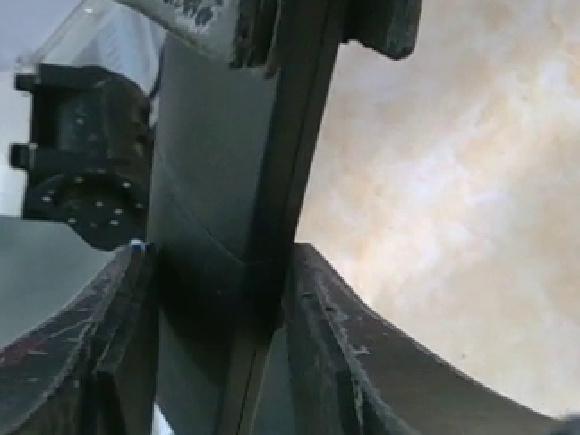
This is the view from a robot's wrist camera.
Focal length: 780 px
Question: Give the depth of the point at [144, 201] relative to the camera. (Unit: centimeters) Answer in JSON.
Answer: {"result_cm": 42.3}

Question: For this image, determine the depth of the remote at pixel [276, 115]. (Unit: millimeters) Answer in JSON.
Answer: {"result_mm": 108}

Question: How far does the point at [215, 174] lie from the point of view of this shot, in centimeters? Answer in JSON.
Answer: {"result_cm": 12.3}

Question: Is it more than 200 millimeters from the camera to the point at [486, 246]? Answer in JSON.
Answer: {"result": true}

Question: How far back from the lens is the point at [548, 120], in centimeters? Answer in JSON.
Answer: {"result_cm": 37.3}

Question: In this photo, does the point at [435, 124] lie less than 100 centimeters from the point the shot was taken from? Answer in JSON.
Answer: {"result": true}

